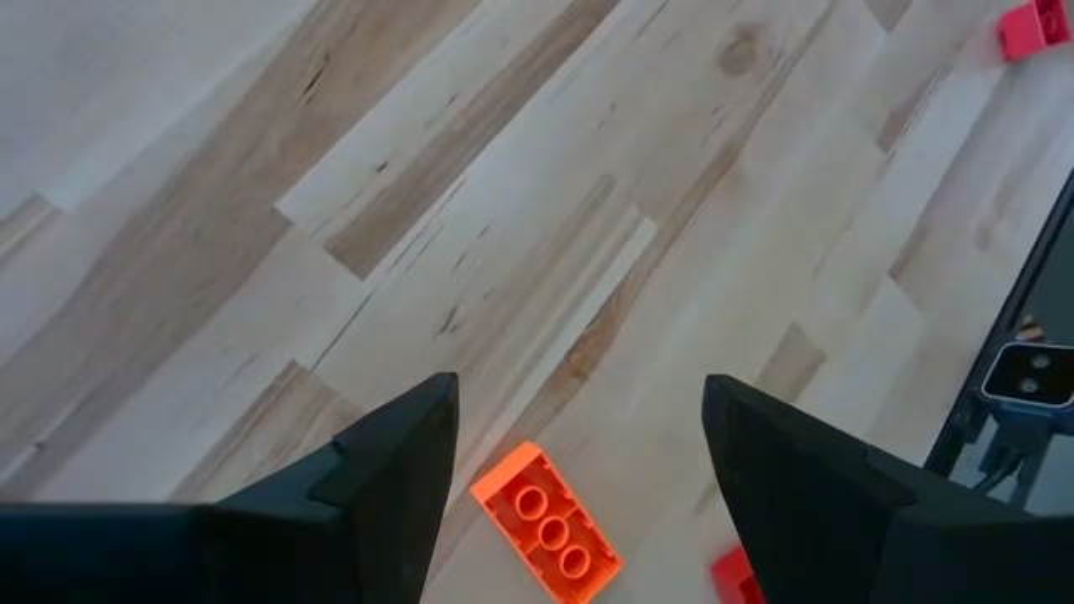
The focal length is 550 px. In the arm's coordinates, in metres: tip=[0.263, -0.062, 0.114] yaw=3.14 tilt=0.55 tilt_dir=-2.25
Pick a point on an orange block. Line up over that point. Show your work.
Orange block: at (524, 494)
Spot straight below the gripper: (455, 373)
Offset right in the picture ~ 0.024 m
Offset up in the picture ~ -0.047 m
Picture right, in the arm's axes = (cos(yaw), sin(yaw)) = (cos(3.14), sin(3.14)) = (-1.000, 0.002)
Picture up, in the arm's axes = (-sin(yaw), cos(yaw)) = (-0.002, -1.000)
Move = offset right * picture right + offset up * picture up = 0.024 * (-1.000, 0.002) + (-0.047) * (-0.002, -1.000) = (-0.024, 0.047) m
New position = tip + move = (0.263, -0.062) + (-0.024, 0.047) = (0.239, -0.015) m
Distance to move = sqrt((-0.024)**2 + 0.047**2) = 0.053 m
Lined up already (within 0.02 m)? 0.053 >= 0.02, so no
